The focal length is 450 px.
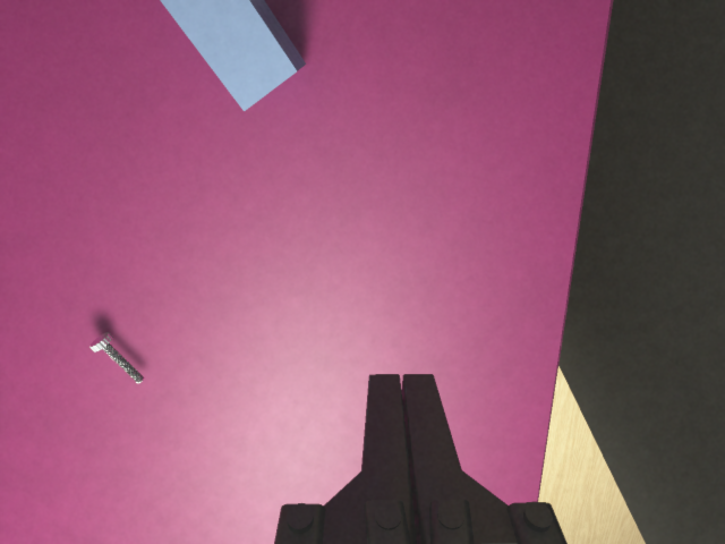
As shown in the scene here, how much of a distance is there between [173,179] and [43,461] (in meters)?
0.302

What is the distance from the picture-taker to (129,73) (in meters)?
0.224

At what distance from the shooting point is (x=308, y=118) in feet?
0.761

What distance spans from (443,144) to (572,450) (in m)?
1.854

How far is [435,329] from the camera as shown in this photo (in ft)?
0.977

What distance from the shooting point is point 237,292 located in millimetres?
289

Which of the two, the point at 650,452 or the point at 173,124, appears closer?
the point at 173,124

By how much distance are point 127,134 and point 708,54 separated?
75.2 centimetres

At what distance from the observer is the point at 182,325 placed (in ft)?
0.999

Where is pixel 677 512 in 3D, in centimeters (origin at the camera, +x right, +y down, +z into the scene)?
(54.5, 41.6, 78.0)

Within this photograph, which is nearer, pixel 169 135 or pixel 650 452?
pixel 169 135

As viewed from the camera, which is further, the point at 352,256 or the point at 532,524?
the point at 352,256

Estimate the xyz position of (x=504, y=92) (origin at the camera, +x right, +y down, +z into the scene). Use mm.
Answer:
(70, -88, 222)

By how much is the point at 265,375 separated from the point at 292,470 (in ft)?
0.353

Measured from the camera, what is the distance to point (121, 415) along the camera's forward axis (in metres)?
0.352

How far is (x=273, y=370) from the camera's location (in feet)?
1.056

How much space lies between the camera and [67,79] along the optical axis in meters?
0.227
